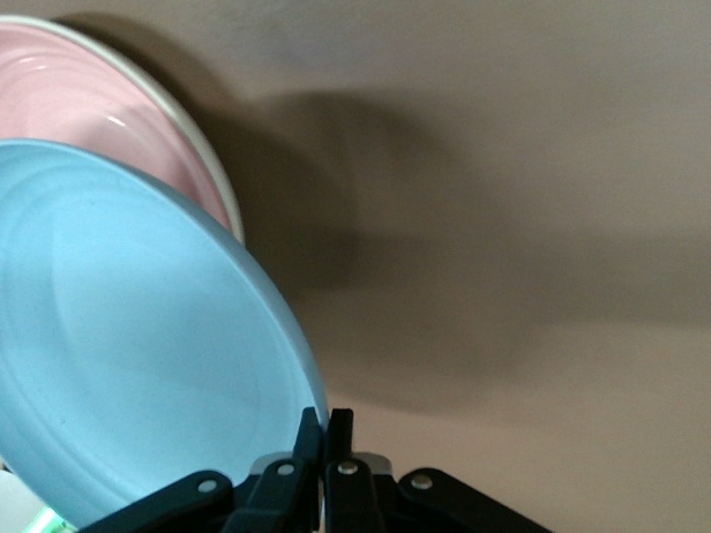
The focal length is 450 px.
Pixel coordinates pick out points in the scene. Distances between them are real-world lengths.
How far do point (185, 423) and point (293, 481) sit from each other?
112 mm

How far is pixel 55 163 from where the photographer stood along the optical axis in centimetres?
15.8

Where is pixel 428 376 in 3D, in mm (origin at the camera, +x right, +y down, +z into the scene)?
(44, 66, 269)

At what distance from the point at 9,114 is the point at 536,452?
14.16 inches

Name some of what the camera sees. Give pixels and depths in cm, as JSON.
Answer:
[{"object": "pink plate", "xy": [103, 85], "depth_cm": 21.4}, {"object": "light blue plate", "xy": [126, 336], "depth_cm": 19.6}]

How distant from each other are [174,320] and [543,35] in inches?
6.95

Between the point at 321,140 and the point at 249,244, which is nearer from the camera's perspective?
the point at 321,140

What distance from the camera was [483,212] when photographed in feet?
0.661

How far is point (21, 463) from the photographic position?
21.0 cm

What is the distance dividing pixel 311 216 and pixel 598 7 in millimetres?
148

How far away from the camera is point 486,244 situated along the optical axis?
0.209 m

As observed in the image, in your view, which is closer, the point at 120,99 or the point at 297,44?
the point at 297,44

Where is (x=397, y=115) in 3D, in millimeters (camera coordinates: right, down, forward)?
(18, -64, 191)

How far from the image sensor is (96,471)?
0.218 meters

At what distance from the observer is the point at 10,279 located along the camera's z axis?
194mm

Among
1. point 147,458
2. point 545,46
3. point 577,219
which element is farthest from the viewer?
point 147,458

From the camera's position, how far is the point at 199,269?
0.163m

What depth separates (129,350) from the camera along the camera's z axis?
198 mm
